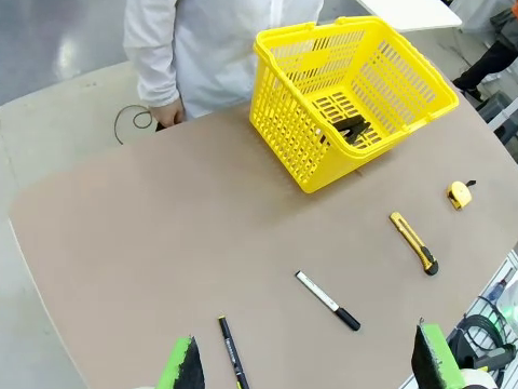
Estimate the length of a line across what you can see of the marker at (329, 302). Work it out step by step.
Physical size ≈ 13.7 cm
Opposite edges: (297, 273), (359, 329)
Size in pixels = √((359 - 297)² + (329 - 273)²) = 84 px
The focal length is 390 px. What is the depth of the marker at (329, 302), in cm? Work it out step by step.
Distance = focal length × physical size / size in pixels = 390 × 13.7 / 84 = 63.6 cm
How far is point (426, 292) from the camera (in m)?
0.70
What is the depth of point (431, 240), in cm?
75.5
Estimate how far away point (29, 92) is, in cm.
155.9
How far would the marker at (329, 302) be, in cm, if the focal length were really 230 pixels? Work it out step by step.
Distance = focal length × physical size / size in pixels = 230 × 13.7 / 84 = 37.5 cm
